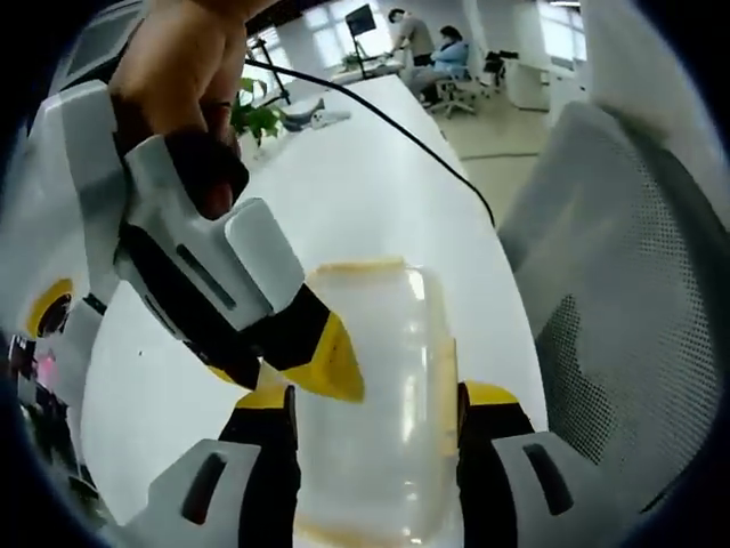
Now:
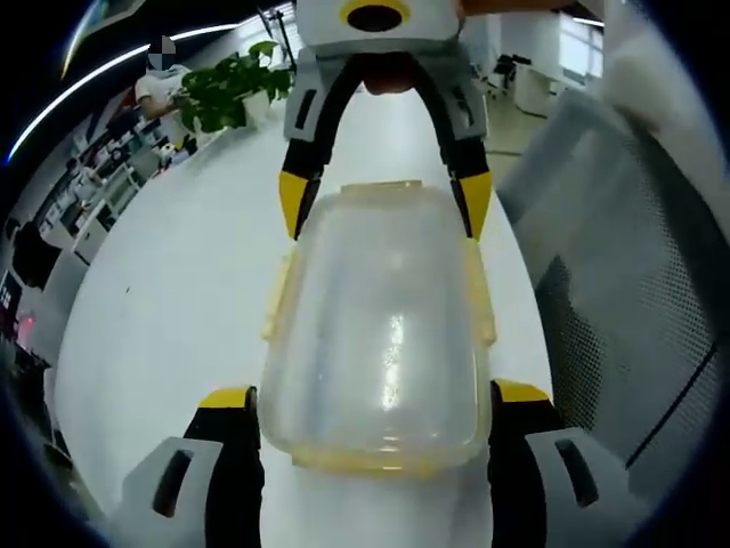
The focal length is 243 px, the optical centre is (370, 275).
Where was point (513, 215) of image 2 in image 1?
[514, 257]
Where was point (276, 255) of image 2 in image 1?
hidden
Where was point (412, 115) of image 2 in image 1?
[400, 143]
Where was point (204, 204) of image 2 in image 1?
hidden
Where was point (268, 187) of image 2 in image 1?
hidden
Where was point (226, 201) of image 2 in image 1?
hidden
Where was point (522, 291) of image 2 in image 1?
[519, 358]
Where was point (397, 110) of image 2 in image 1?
[385, 138]
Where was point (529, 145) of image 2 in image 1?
[526, 176]
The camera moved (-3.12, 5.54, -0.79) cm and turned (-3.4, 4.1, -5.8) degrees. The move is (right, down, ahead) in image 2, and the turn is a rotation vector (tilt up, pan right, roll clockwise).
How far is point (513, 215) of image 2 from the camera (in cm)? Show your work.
Same point in image 1: (514, 257)
Lens distortion: too large to triangulate
Depth by eye ~ 25.7 cm
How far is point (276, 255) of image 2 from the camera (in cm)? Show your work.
Same point in image 1: hidden, so can't triangulate
Depth by eye ~ 24.8 cm
